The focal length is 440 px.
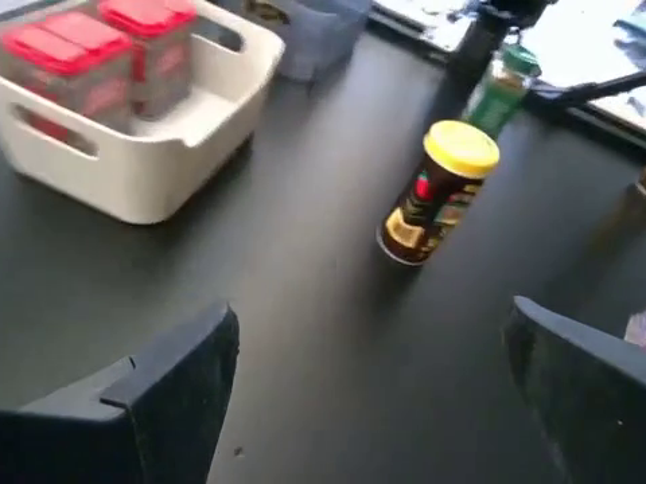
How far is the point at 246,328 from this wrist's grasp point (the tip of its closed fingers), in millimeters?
183

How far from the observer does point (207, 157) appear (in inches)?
12.97

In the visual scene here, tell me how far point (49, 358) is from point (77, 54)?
0.185 m

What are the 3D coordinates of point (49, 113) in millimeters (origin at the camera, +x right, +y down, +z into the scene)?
(-158, -74, 253)

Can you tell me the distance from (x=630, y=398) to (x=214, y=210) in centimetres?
30.5

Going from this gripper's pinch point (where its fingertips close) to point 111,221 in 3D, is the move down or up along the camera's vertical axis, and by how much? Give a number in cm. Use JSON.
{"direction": "up", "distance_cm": 3.5}

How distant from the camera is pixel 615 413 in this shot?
6.9 cm

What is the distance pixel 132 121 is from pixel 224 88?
0.091m

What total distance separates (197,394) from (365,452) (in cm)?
19.8

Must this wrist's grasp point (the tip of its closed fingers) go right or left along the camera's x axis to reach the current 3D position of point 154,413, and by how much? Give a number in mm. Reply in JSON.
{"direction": "left", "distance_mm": 37}

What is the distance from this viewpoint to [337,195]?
385 millimetres

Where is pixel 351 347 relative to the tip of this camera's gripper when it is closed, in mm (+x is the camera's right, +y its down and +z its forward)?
(8, 50, 181)

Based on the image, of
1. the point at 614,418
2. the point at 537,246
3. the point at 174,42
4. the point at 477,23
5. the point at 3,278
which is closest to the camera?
the point at 614,418

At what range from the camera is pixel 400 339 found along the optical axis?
1.000ft

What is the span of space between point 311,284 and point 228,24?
0.773 feet

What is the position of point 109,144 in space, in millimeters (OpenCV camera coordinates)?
(-124, -57, 254)

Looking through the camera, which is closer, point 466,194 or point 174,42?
point 466,194

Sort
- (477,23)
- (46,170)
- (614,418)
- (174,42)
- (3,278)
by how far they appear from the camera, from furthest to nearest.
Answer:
1. (477,23)
2. (174,42)
3. (46,170)
4. (3,278)
5. (614,418)

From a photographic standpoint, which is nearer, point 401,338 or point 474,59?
point 401,338

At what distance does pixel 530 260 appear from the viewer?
0.401 metres

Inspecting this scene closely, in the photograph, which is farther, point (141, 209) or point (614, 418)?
point (141, 209)

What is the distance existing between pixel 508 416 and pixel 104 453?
0.965ft

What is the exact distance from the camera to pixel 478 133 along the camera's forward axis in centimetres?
29.8

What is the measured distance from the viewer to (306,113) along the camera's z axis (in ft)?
1.498

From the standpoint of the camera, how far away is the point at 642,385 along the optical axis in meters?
0.063

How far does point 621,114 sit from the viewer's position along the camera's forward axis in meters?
0.633

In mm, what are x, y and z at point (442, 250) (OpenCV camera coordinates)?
(103, 8, 376)
